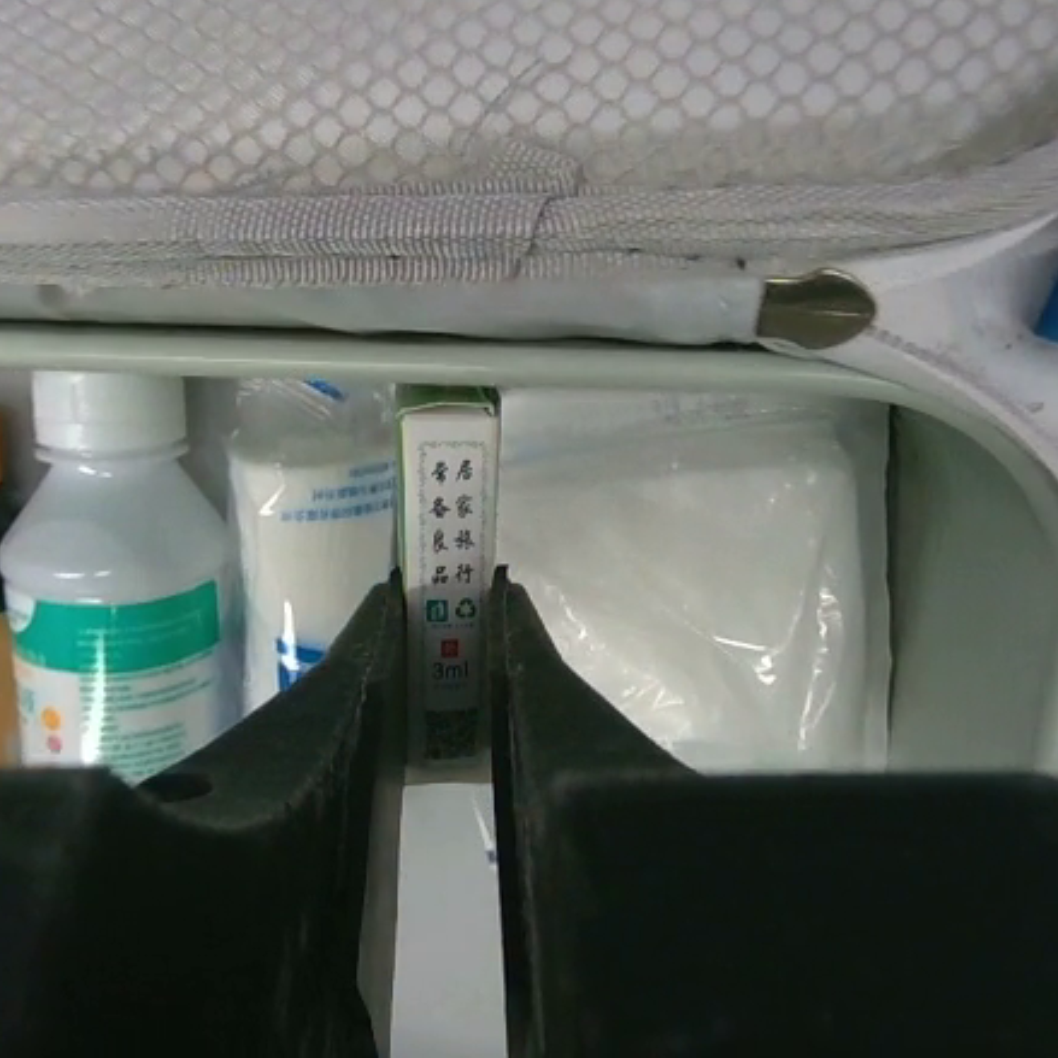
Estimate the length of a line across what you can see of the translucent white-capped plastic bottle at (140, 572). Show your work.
Real span ≈ 4.4 cm
Edges: (4, 581), (233, 566)
Span in pixels = √((233 − 4)² + (581 − 566)²) = 229 px
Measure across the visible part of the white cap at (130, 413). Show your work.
Real span ≈ 2.8 cm
Edges: (34, 413), (184, 413)
Span in pixels = 184 − 34 = 150 px
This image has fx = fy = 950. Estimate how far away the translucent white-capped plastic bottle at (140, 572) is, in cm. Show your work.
Depth = focal length × real span / span in pixels = 950 × 4.4 / 229 = 18.3 cm
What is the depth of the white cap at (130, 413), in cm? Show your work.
Depth = focal length × real span / span in pixels = 950 × 2.8 / 150 = 17.7 cm
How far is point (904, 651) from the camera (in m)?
0.181
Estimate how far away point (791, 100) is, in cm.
10.2
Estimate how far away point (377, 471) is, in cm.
18.6
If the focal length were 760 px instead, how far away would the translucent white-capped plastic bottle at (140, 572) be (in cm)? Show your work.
Depth = focal length × real span / span in pixels = 760 × 4.4 / 229 = 14.6 cm
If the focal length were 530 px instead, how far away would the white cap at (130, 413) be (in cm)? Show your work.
Depth = focal length × real span / span in pixels = 530 × 2.8 / 150 = 9.9 cm
